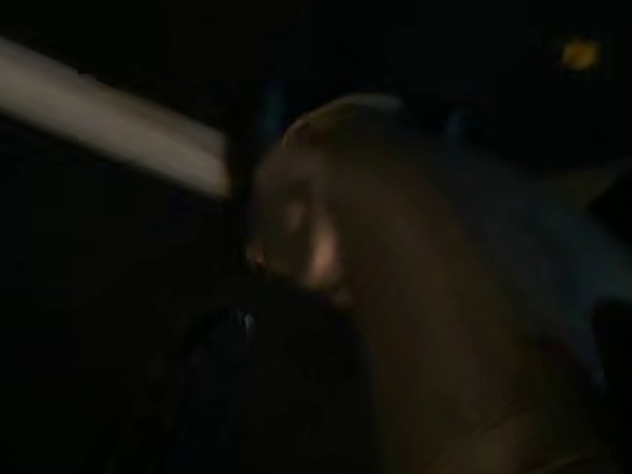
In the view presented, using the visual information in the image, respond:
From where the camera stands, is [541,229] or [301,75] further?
[301,75]

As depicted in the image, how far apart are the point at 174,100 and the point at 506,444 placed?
1.547 ft

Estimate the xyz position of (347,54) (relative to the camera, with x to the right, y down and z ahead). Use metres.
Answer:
(0.031, -0.171, 0.550)

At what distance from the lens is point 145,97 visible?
0.522 m

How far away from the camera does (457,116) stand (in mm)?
593

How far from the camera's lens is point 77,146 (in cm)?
52.1

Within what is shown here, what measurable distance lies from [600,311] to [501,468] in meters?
0.035

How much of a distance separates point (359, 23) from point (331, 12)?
0.028 meters

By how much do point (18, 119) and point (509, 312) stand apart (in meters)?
0.485

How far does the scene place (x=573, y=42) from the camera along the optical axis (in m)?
0.618

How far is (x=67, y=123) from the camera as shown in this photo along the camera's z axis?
462mm

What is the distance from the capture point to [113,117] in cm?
46.5

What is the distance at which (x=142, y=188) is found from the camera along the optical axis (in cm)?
53.9

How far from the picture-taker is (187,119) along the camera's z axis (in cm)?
53.0

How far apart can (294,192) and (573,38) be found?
50.1 cm

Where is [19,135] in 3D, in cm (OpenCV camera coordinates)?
(-24.7, -8.6, 51.2)

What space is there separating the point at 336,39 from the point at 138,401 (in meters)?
0.509

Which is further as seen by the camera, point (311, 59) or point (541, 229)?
point (311, 59)

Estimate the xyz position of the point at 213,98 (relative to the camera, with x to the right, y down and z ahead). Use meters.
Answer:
(-0.090, -0.123, 0.533)

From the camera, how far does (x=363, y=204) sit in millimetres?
201
